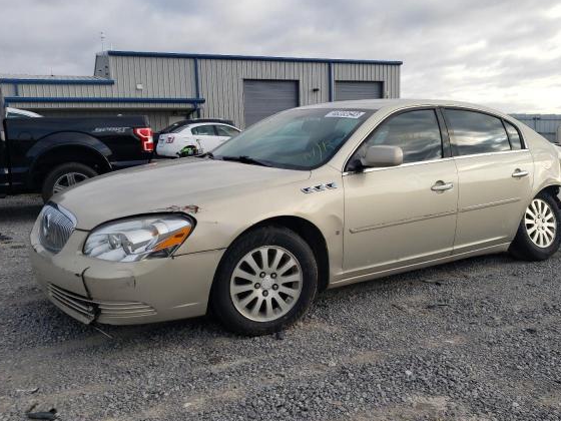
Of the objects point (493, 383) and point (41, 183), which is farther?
point (41, 183)

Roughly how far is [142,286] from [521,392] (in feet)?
6.79

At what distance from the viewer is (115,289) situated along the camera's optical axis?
2.93m

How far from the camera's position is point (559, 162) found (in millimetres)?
5158

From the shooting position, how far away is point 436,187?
4.09m

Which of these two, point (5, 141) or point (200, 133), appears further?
point (200, 133)

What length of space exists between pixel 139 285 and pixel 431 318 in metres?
2.01

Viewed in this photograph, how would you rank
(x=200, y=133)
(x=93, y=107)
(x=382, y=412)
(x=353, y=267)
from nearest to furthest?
(x=382, y=412) < (x=353, y=267) < (x=200, y=133) < (x=93, y=107)

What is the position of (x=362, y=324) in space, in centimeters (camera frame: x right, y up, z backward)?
(55, -77, -359)

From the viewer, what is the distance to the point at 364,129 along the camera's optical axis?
3903 millimetres

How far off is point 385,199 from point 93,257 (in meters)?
1.99

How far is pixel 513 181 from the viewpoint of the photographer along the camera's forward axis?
4659mm

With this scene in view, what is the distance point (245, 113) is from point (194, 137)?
10.1 metres

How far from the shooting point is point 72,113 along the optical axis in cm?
2240

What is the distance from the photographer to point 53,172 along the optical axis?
7424 mm

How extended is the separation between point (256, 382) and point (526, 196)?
324 cm

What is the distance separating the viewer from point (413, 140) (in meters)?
4.17

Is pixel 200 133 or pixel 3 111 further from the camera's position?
pixel 200 133

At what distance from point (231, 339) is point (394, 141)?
1911mm

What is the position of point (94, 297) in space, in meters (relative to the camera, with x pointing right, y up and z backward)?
(-1.03, -0.48, -2.97)

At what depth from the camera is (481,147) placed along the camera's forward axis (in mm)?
4574

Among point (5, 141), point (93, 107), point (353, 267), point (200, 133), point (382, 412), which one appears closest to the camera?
point (382, 412)

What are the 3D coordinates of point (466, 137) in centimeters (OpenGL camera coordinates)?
(157, 61, -449)
